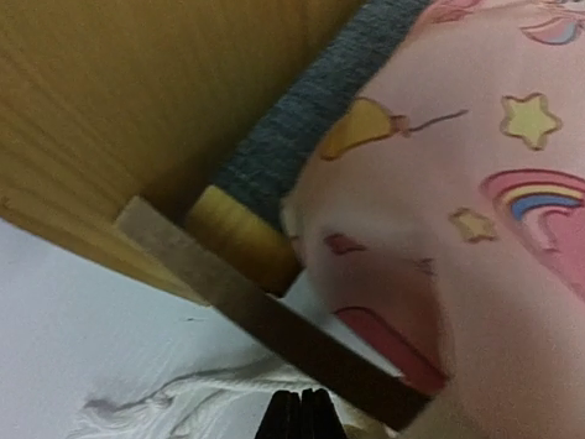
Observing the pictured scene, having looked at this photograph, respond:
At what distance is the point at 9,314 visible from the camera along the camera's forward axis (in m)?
0.20

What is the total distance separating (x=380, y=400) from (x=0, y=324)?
218mm

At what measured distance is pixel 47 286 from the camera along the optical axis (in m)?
0.20

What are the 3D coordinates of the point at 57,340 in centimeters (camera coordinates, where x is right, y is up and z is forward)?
(-11.9, -6.3, 18.9)

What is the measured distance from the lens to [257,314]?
0.267 ft

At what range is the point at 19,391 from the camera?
0.18m

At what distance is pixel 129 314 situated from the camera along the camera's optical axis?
7.44 inches

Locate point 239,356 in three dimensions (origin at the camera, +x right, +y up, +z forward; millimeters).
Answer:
(-23, -60, 177)

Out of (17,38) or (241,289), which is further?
(241,289)

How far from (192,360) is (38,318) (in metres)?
0.09

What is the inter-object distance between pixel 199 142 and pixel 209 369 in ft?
0.37

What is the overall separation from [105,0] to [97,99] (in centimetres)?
1.8

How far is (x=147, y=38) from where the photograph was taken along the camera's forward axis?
7.2 centimetres

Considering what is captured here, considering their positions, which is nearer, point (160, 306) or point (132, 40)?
point (132, 40)

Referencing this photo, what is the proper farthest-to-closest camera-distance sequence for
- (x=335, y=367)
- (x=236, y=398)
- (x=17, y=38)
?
(x=236, y=398)
(x=335, y=367)
(x=17, y=38)

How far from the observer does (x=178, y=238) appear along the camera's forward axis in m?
0.09

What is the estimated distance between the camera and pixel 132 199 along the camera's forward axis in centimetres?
9.3

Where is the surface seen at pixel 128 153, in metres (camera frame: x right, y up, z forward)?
(-0.035, 0.014, 0.085)

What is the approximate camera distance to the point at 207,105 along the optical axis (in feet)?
0.33

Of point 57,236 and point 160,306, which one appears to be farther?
point 160,306

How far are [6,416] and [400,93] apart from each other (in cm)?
24.0

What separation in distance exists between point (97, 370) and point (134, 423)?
0.103 feet

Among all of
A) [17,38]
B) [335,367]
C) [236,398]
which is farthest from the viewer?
[236,398]
